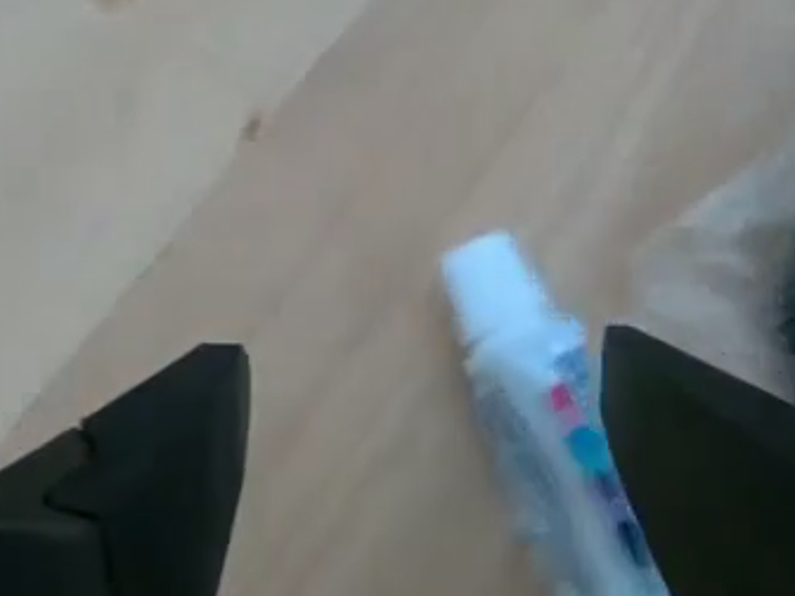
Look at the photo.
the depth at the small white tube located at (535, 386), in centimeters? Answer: It's roughly 13.7 cm from the lens.
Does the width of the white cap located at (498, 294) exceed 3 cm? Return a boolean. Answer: false
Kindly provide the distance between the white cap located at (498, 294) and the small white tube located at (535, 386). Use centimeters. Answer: Just about 1.9 cm.
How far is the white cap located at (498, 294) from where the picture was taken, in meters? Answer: Somewhere near 0.147 m.
